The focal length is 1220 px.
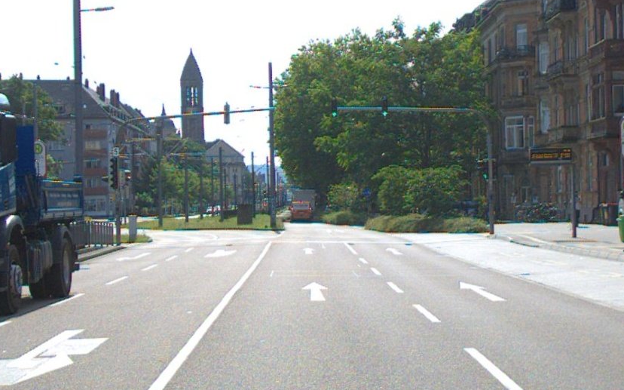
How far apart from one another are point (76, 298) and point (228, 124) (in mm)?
33452

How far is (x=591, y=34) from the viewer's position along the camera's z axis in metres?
67.1

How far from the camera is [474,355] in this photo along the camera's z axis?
12252 millimetres

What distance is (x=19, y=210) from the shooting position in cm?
1995

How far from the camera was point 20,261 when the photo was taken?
64.1 feet

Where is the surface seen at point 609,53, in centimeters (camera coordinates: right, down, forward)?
(1479, -669, 6030)

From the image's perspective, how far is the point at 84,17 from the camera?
45515 mm

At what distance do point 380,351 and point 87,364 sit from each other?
303 cm

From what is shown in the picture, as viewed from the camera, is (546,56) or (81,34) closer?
(81,34)

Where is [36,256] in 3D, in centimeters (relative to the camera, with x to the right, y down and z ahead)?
(-468, 100, 2076)

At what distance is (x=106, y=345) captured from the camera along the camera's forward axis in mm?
13816

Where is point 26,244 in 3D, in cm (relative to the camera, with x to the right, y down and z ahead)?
(-465, 76, 1989)

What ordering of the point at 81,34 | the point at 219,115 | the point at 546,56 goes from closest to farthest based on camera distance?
the point at 81,34, the point at 219,115, the point at 546,56

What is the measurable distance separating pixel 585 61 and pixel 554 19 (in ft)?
30.9

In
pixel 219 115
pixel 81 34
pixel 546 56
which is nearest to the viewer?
pixel 81 34

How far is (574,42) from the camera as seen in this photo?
71.0 m

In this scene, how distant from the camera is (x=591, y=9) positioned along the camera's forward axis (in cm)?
6303

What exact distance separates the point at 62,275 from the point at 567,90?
53388mm

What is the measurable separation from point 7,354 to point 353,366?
4.15 metres

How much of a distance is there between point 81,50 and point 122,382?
118 ft

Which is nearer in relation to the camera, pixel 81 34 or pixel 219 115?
pixel 81 34

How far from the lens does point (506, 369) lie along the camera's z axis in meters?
11.3
